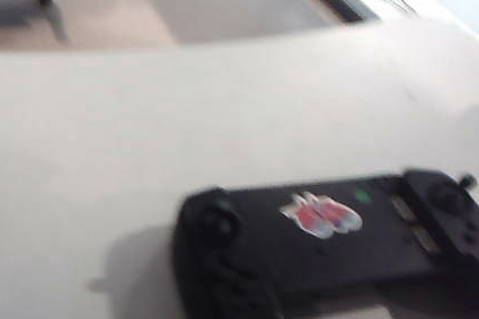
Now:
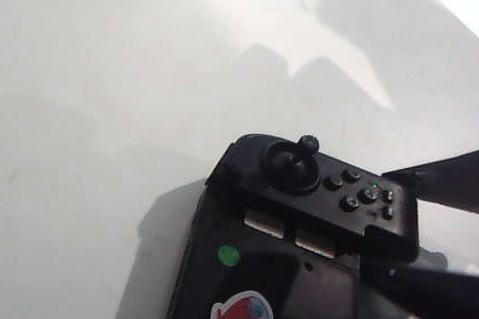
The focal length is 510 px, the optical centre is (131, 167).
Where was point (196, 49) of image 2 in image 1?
[312, 123]
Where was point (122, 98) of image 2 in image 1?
[250, 153]
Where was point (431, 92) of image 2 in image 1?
out of view
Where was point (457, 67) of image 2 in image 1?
out of view
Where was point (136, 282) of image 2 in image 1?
hidden
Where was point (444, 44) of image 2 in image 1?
out of view
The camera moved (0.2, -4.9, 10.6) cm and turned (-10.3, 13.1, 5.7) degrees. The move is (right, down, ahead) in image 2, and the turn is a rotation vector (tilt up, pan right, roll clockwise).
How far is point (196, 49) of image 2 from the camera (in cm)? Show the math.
Match in image 1: (312, 123)
Lens distortion: small
Without the rotation = (312, 123) rotated by (10.3, -13.1, -5.7) degrees = (183, 21)
Disparity in y = 21 - 49 = -28 px
Pixels from centre = 21 - 167 = -146 px
Depth = (focal length * move down - pixels from centre * move ahead) / disparity = (510 * (-4.9) - (-146) * 10.6) / (-28) = (-2499 - (-1547.6)) / (-28) = -951.4 / (-28) = 34.0 cm
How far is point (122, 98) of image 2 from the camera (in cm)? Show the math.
Match in image 1: (250, 153)
Lens distortion: small
Without the rotation = (250, 153) rotated by (10.3, -13.1, -5.7) degrees = (126, 55)
Disparity in y = 55 - 98 = -43 px
Pixels from centre = 55 - 167 = -112 px
Depth = (focal length * move down - pixels from centre * move ahead) / disparity = (510 * (-4.9) - (-112) * 10.6) / (-43) = (-2499 - (-1187.2)) / (-43) = -1311.8 / (-43) = 30.5 cm
